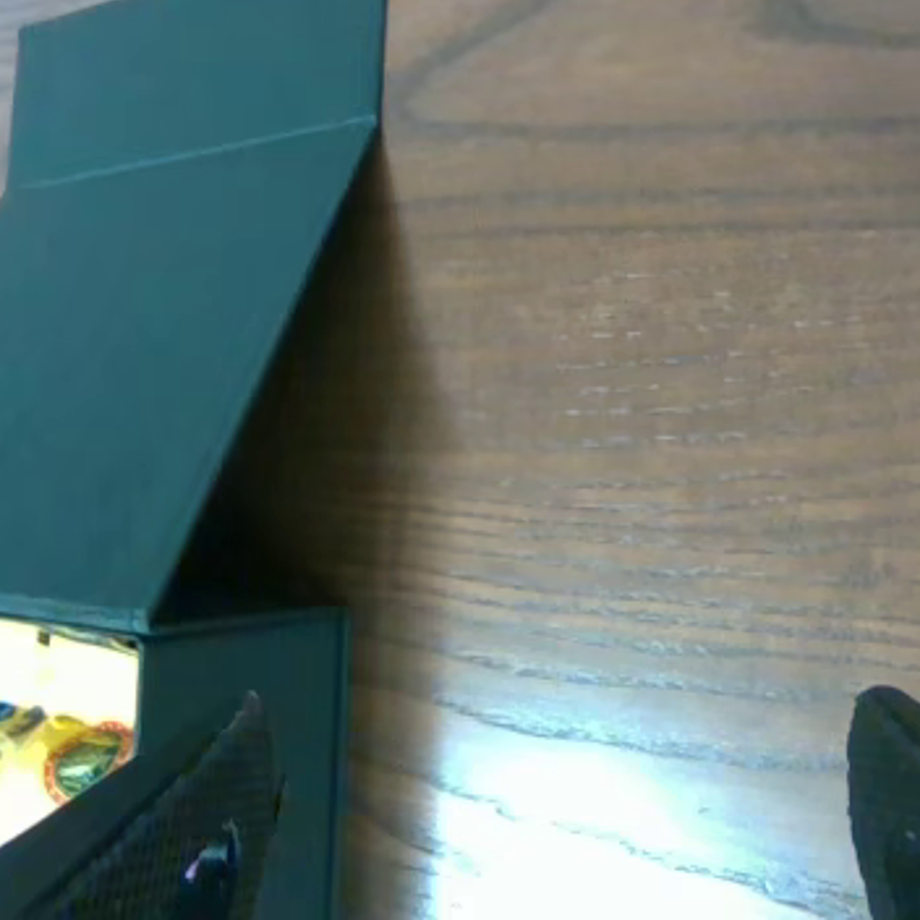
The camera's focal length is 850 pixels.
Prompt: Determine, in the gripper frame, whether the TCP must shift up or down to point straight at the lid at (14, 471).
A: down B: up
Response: A

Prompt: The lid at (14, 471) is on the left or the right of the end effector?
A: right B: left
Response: B

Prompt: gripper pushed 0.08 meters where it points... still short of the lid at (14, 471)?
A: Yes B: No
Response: A

